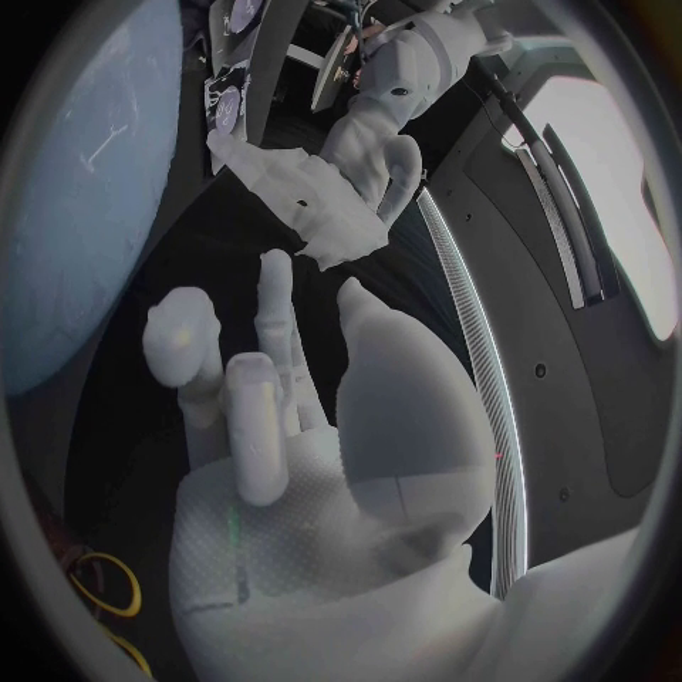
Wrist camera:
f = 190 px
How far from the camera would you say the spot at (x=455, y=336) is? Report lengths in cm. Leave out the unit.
130.1
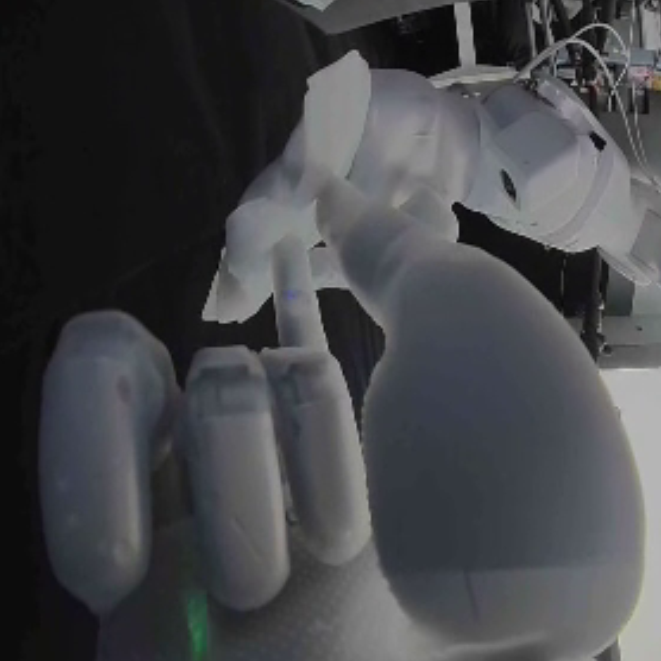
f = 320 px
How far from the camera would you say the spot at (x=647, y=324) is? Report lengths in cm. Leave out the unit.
199.4
